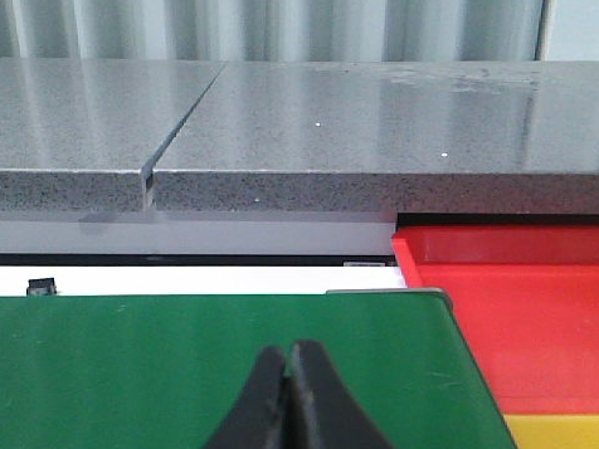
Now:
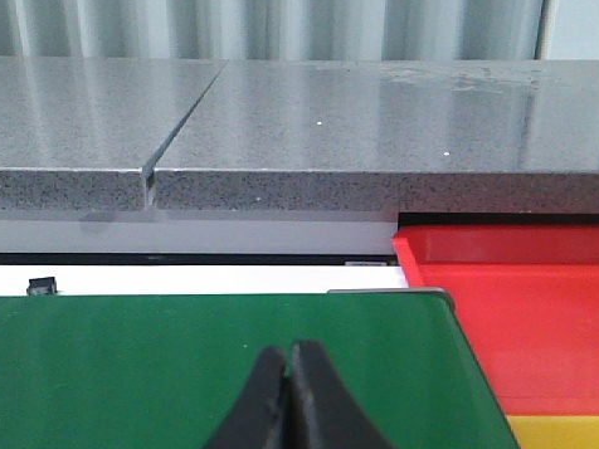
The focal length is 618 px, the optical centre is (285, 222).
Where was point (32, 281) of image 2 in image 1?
[31, 281]
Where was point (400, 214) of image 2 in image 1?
[399, 215]
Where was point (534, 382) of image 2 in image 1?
[532, 382]
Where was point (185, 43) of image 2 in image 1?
[184, 44]
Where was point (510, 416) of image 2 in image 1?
[508, 416]
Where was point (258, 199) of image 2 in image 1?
[257, 200]
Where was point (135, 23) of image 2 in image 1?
[134, 24]
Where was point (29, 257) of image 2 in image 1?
[28, 258]
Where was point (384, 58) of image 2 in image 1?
[383, 59]
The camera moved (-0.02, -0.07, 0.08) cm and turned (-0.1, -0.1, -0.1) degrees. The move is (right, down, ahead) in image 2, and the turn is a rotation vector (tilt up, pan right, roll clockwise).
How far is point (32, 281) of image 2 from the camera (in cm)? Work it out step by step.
In image 1: (31, 281)
Lens distortion: small
With the camera's turn undone = (31, 281) rotated by (0.1, 0.1, 0.1) degrees = (32, 279)
Parallax in y = 279 - 281 = -2 px, too small to triangulate
Depth by eye ≈ 51.6 cm
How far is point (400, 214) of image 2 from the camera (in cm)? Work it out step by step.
In image 1: (399, 215)
Lens distortion: small
With the camera's turn undone = (399, 215) rotated by (0.1, 0.1, 0.1) degrees = (400, 214)
Parallax in x = 400 - 400 = 0 px, too small to triangulate
Depth by eye ≈ 55.3 cm
